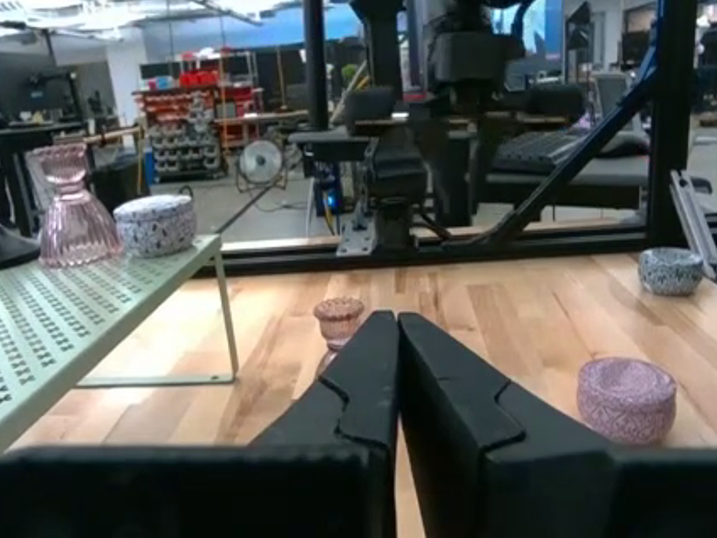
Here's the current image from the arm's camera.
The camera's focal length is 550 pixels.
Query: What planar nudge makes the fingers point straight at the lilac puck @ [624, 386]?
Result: 18.3 cm right; 17.1 cm down
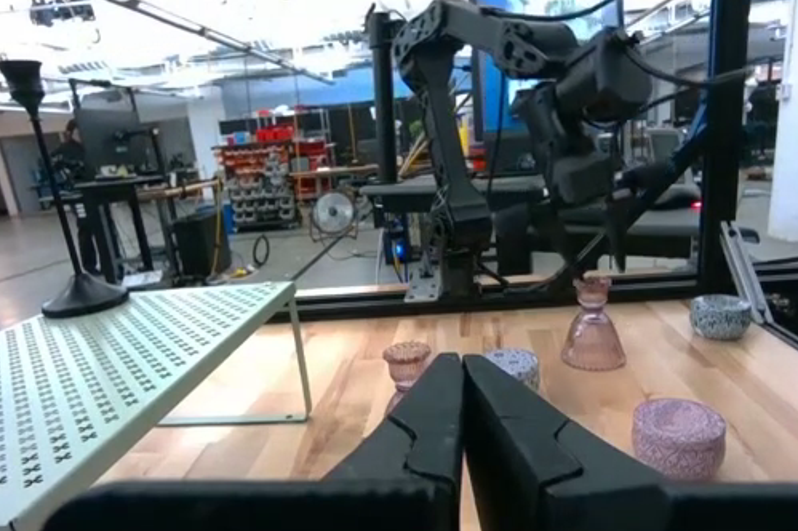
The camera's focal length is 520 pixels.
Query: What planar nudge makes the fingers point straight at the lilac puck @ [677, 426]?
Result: 18.2 cm right; 17.1 cm down
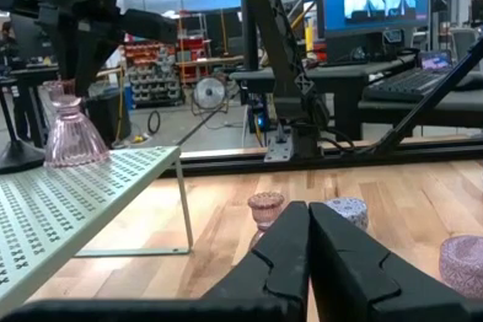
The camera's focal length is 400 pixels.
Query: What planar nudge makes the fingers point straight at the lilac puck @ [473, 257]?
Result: 18.2 cm right; 17.1 cm down
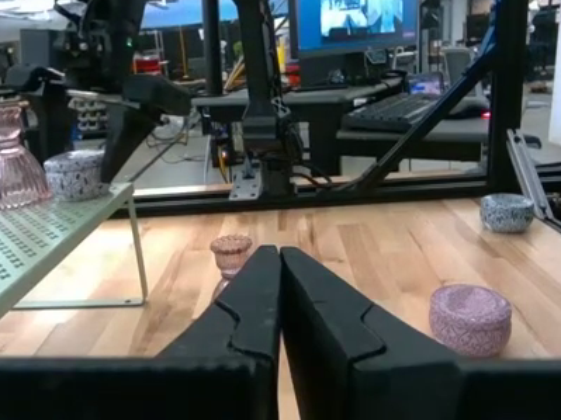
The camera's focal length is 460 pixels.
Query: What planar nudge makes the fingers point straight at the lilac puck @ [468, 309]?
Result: 18.2 cm right; 17.1 cm down
